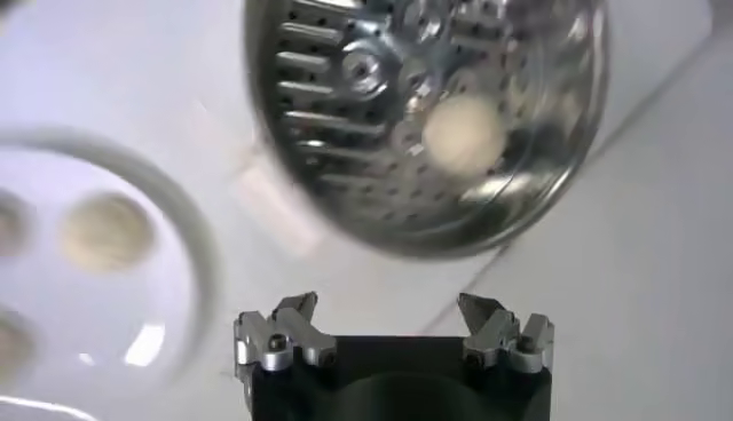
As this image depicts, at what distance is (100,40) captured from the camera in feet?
1.284

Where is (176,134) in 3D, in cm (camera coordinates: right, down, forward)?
(-21.9, -8.8, 42.2)

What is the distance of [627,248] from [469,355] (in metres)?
0.378

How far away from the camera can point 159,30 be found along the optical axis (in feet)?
1.328

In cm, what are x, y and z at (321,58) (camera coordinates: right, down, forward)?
(-4.3, -13.2, 32.2)

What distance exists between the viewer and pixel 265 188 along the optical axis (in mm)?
454

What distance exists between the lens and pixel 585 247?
1.534 feet

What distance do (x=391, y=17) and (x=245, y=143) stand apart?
0.720 ft

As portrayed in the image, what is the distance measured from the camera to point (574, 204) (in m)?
0.534

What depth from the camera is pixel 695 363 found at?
0.436 m

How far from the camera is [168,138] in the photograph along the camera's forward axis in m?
0.420

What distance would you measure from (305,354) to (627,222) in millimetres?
452

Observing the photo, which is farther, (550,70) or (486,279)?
(486,279)

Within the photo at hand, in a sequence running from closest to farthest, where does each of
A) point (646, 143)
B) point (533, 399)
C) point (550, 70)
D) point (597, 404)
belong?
point (533, 399)
point (550, 70)
point (597, 404)
point (646, 143)

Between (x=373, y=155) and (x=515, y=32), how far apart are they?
0.182m

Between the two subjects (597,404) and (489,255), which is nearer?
(597,404)

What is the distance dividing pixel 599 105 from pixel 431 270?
0.293 meters

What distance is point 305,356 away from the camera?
0.147m

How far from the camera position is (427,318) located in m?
0.534

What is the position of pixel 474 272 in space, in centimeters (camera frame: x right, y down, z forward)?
(15.2, 8.8, 54.6)

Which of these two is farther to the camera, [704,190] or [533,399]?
[704,190]

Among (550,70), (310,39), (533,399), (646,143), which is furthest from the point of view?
(646,143)

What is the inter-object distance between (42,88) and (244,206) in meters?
0.232
